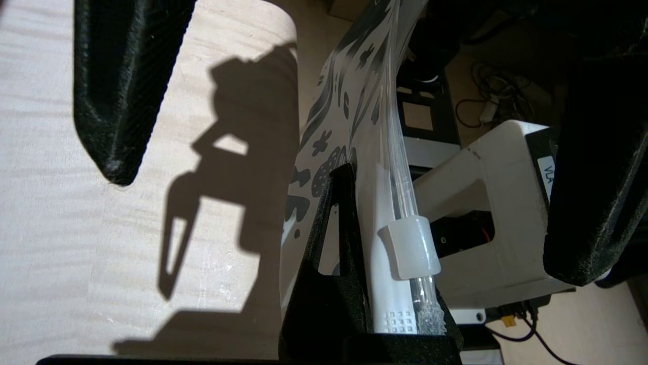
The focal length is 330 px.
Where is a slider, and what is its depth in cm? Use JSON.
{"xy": [410, 245], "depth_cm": 6.6}
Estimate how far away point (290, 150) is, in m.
0.261
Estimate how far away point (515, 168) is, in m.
0.277
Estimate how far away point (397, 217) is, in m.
0.070
